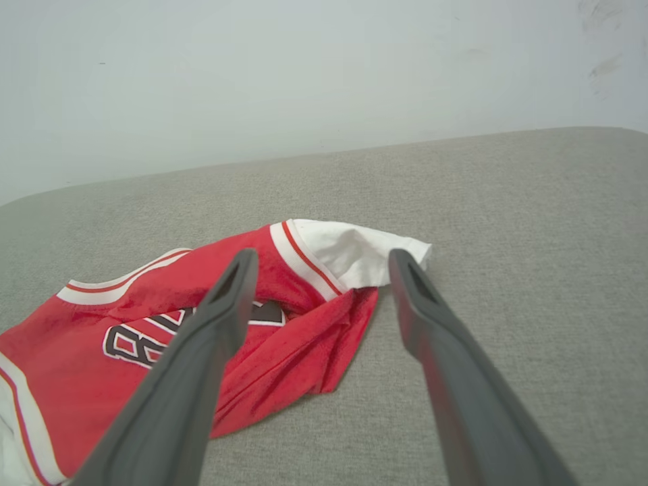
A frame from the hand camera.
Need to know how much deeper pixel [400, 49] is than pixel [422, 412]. Looks like 32.5 centimeters.
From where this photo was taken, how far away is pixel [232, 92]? About 59.6 centimeters from the camera.
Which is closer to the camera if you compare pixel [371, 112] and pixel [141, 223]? Pixel [141, 223], it seems.
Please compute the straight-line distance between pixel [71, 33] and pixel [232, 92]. Roughly 30.1 centimeters.
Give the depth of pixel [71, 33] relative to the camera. About 55.5 centimeters.
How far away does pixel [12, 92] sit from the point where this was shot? 64.0 centimeters or so.
